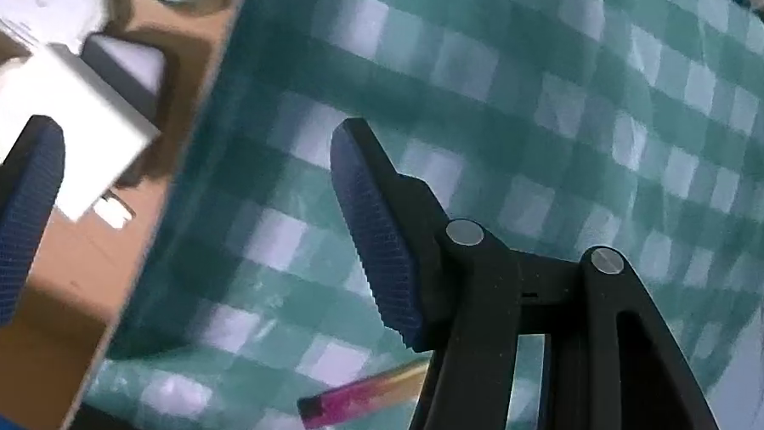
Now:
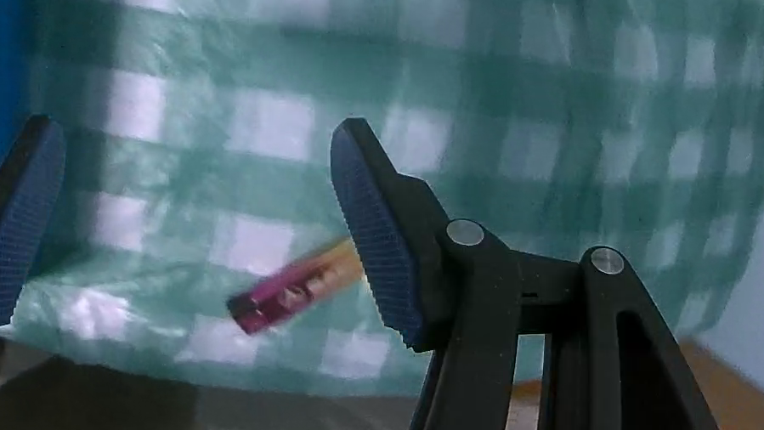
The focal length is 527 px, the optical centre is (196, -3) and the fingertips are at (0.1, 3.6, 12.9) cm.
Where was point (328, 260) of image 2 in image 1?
[391, 383]
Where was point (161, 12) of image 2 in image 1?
[321, 167]
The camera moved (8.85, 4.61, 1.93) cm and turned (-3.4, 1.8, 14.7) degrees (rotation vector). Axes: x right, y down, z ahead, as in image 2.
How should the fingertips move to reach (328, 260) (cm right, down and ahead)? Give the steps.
Same point in image 1: (391, 383)
Lens distortion: too large to triangulate
Depth by eye ≈ 21.2 cm
Right of the camera ≈ 6.0 cm
Down from the camera ≈ 11.9 cm
From the fingertips = (right, down, depth) - fingertips = (6.0, 11.9, 21.2) - (0.1, 3.6, 12.9) = (5.9, 8.3, 8.3) cm
Between the fingers? no
